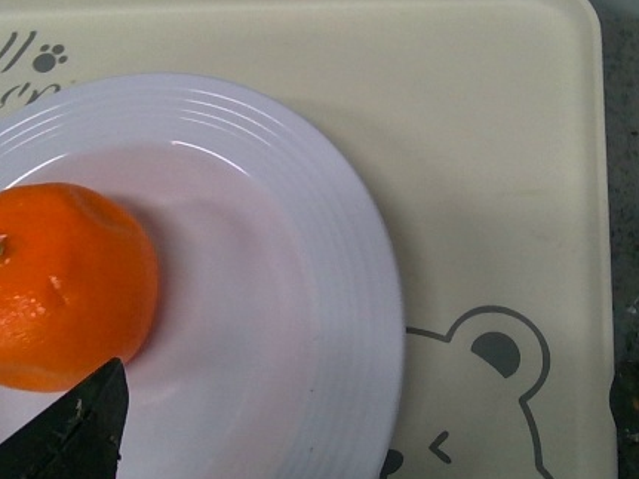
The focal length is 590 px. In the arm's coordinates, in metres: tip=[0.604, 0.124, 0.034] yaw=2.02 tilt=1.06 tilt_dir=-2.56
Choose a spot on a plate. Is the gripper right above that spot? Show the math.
Plate: at (266, 377)
Where the gripper would land: (404, 474)
Error right in the image ≈ -0.048 m
Error up in the image ≈ 0.034 m
Image right, in the arm's axes = (cos(yaw), sin(yaw)) = (cos(2.02), sin(2.02)) = (-0.434, 0.901)
Image up, in the arm's axes = (-sin(yaw), cos(yaw)) = (-0.901, -0.434)
Move = error right · image right + error up · image up = -0.048 · (-0.434, 0.901) + 0.034 · (-0.901, -0.434) = (-0.010, -0.058) m
Goal = tip + move = (0.604, 0.124) + (-0.010, -0.058) = (0.594, 0.066) m
Length of the move = √((-0.010)² + (-0.058)²) = 0.059 m
Lined up (within 0.02 m)? 0.059 ≥ 0.02, so no
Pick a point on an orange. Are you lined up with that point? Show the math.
Orange: at (51, 295)
Where the gripper would land: (404, 474)
Error right in the image ≈ -0.101 m
Error up in the image ≈ 0.045 m
Image right, in the arm's axes = (cos(yaw), sin(yaw)) = (cos(2.02), sin(2.02)) = (-0.434, 0.901)
Image up, in the arm's axes = (-sin(yaw), cos(yaw)) = (-0.901, -0.434)
Move = error right · image right + error up · image up = -0.101 · (-0.434, 0.901) + 0.045 · (-0.901, -0.434) = (0.003, -0.111) m
Goal = tip + move = (0.604, 0.124) + (0.003, -0.111) = (0.607, 0.013) m
Length of the move = √(0.003² + (-0.111)²) = 0.111 m
Lined up (within 0.02 m)? 0.111 ≥ 0.02, so no
